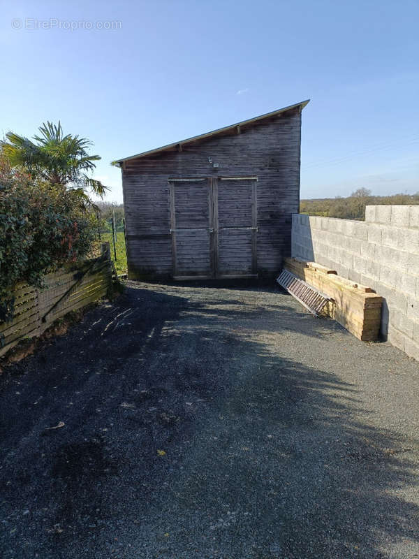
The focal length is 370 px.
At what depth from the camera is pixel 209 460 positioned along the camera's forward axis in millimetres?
3264

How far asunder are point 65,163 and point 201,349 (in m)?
6.67

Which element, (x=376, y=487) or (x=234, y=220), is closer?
(x=376, y=487)

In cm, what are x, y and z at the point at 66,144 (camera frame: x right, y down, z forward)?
(-374, -352, 958)

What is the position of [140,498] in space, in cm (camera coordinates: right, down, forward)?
(-53, 169, 283)

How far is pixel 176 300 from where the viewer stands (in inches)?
373

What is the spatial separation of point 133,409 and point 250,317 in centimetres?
407

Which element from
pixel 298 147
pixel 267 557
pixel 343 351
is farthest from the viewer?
pixel 298 147

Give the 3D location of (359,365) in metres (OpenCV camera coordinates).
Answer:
(2.16, 1.24, 5.26)

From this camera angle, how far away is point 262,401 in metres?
4.28

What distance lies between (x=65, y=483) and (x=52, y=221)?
178 inches

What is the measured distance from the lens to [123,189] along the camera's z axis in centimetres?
1157

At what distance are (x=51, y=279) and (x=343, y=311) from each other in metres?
5.48

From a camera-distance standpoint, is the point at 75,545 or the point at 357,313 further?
the point at 357,313

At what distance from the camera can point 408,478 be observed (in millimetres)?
3035

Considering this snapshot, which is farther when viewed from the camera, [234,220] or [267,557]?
[234,220]

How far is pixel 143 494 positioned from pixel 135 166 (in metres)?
10.2

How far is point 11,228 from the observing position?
5.30 m

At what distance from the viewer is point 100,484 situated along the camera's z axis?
117 inches

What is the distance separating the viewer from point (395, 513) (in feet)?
8.80

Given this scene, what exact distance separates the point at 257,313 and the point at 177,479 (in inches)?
209

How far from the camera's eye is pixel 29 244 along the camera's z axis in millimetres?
5527

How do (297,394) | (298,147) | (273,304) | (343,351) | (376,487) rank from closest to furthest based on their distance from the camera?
(376,487) → (297,394) → (343,351) → (273,304) → (298,147)
